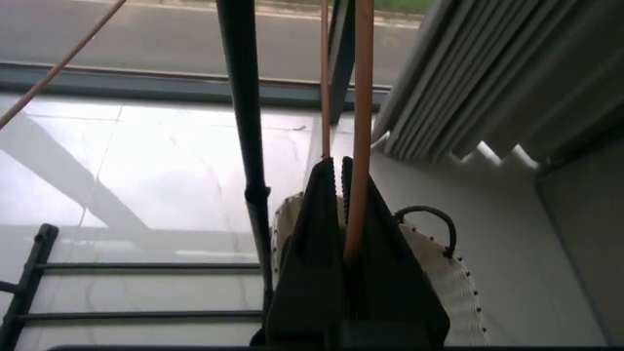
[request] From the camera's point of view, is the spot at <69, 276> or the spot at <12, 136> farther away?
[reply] The spot at <12, 136>.
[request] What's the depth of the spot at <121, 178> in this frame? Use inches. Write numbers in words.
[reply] Forty-three inches.
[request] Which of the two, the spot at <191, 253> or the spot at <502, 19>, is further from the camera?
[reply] The spot at <191, 253>.
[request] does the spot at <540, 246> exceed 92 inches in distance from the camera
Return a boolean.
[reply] False
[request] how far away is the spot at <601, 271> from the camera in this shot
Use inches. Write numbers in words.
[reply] Forty-three inches.
